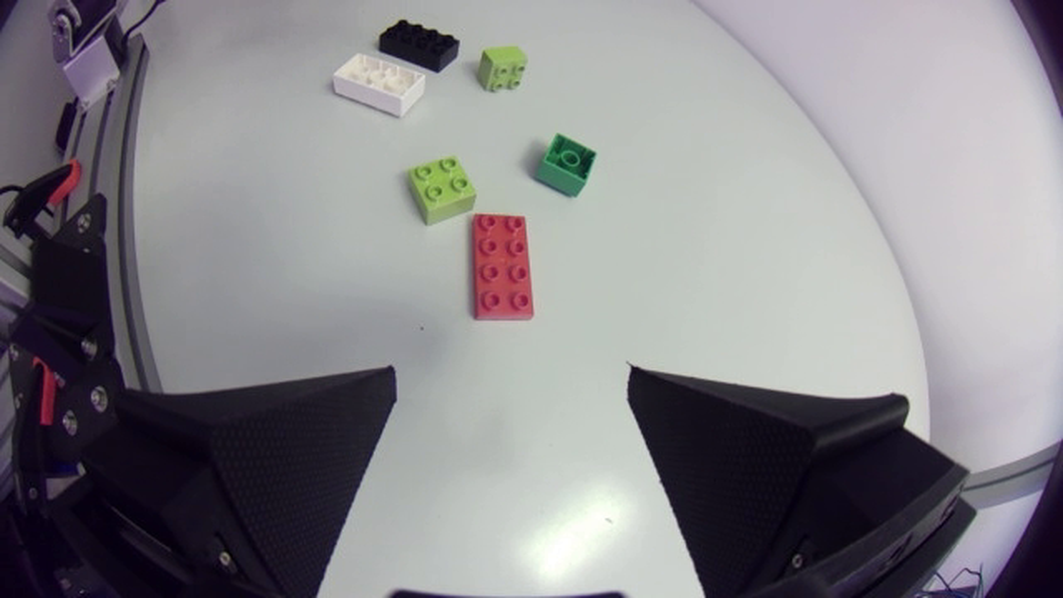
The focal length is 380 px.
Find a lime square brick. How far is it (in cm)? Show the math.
Pixel: (444, 193)
Opposite edges: (416, 198), (468, 179)
Size in pixels = √((468 - 416)² + (198 - 179)²) = 55 px
Real size ≈ 3.2 cm
Depth = focal length × real size / size in pixels = 380 × 3.2 / 55 = 22.1 cm
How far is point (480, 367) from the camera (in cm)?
19.9
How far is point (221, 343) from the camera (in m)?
0.16
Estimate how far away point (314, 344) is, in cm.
18.0
